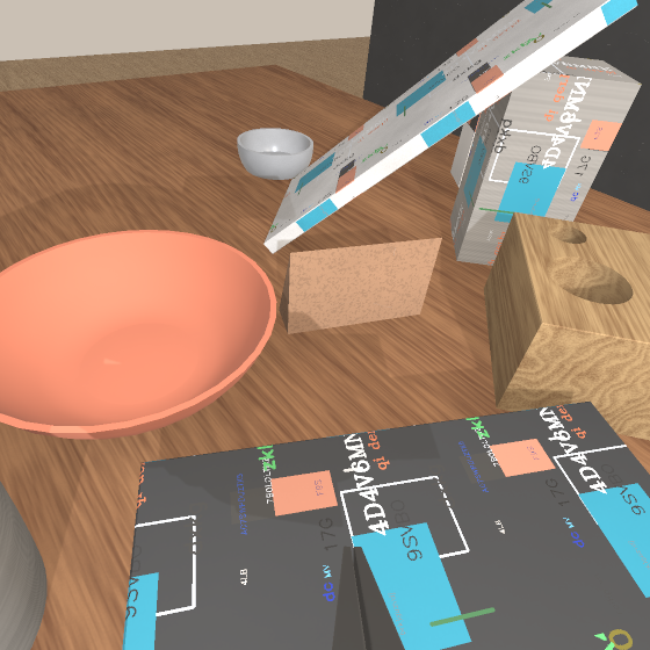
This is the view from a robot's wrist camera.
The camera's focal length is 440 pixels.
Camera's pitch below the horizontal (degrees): 42
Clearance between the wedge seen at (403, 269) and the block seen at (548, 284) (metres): 0.044
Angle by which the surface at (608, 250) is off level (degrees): 0
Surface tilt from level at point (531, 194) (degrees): 90
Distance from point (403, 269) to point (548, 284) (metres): 0.078
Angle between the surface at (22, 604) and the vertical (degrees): 5
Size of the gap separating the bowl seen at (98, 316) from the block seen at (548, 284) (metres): 0.120
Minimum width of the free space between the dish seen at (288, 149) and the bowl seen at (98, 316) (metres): 0.173
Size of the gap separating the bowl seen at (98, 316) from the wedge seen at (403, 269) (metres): 0.011
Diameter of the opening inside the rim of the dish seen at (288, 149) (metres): 0.068
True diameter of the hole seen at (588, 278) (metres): 0.042
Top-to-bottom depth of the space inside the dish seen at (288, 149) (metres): 0.021
